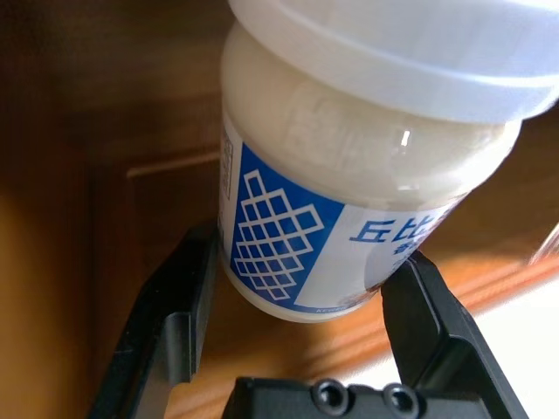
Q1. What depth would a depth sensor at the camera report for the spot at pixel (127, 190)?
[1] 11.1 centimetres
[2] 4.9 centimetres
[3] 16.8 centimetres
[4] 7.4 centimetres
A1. 3

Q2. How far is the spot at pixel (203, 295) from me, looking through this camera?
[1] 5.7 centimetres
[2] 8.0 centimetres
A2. 2

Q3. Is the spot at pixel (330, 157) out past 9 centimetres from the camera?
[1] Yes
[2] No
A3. 2

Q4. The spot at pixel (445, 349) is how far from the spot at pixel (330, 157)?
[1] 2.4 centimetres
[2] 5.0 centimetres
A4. 2

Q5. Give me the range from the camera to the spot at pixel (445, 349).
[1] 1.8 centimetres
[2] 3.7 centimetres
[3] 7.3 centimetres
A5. 3

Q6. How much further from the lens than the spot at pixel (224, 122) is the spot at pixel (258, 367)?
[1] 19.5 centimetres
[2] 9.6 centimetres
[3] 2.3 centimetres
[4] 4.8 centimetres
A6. 4

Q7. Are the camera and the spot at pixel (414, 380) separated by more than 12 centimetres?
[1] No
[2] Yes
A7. 1

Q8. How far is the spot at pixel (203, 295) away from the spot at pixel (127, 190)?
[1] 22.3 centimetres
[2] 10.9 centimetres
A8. 2

